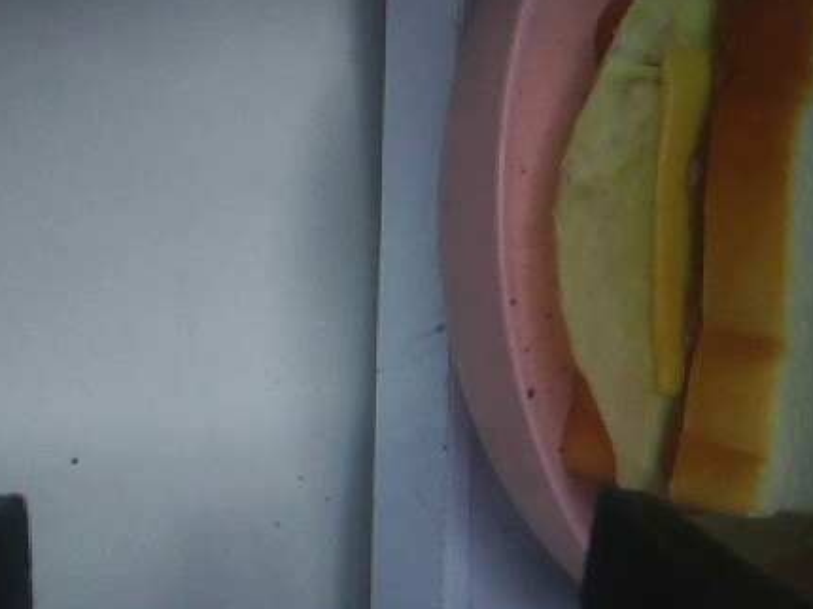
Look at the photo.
<question>What's the left-right, up-down, front-back correction to get the jaws on the sandwich at pixel (x=764, y=220)?</question>
<answer>Right: 10.9 cm / up: 1.3 cm / forward: 11.2 cm</answer>
